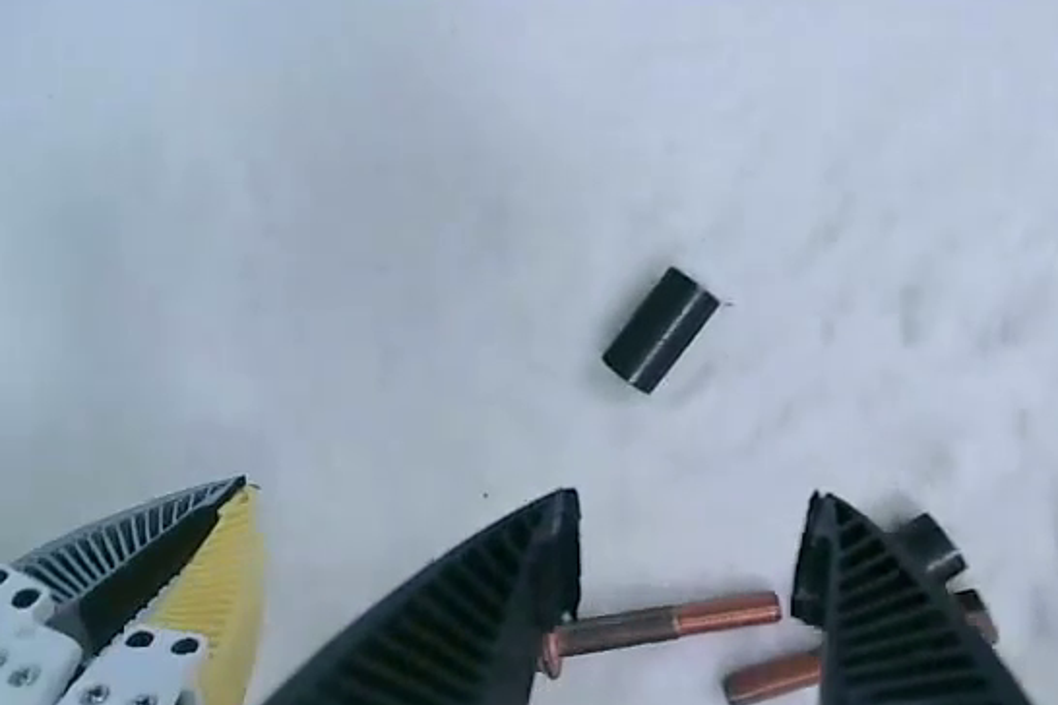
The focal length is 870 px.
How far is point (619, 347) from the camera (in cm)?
24.8
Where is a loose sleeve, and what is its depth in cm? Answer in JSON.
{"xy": [659, 330], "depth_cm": 24.5}
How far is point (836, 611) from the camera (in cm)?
10.3
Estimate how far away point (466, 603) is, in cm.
10.5
